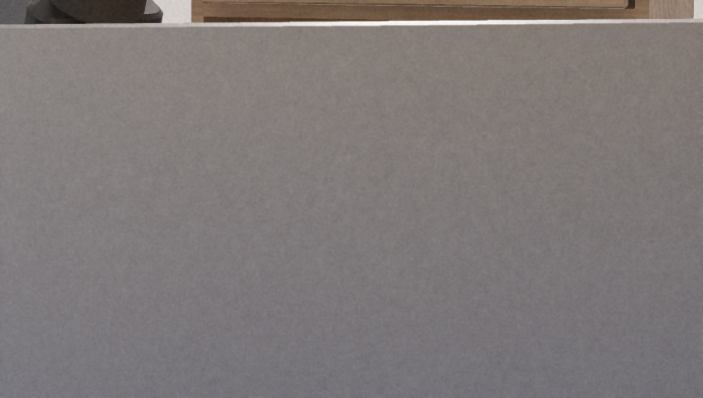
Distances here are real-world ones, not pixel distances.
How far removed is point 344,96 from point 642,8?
56.0 centimetres

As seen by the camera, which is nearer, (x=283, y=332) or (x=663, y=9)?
(x=283, y=332)

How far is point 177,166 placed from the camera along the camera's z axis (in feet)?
1.89

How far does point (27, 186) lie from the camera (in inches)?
22.51

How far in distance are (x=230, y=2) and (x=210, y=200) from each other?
61.3 centimetres

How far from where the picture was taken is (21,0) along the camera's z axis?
9.105 ft

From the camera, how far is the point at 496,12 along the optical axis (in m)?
1.13

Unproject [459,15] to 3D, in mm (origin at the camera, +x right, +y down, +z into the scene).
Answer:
(67, -114, 1140)

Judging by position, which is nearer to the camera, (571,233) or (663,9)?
(571,233)

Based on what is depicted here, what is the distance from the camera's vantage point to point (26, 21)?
4.395ft

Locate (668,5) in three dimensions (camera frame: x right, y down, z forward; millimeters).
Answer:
(200, -122, 1165)

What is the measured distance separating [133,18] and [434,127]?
2.588ft

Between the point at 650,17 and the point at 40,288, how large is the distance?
61.2 centimetres

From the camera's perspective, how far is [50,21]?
4.340 feet

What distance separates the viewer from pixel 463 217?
0.59m

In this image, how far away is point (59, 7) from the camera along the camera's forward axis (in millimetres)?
1332

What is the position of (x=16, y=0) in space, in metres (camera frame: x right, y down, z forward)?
(-0.505, -0.299, 2.775)

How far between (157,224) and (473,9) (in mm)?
589

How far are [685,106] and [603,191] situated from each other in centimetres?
3.7

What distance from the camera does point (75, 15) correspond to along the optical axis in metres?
1.33
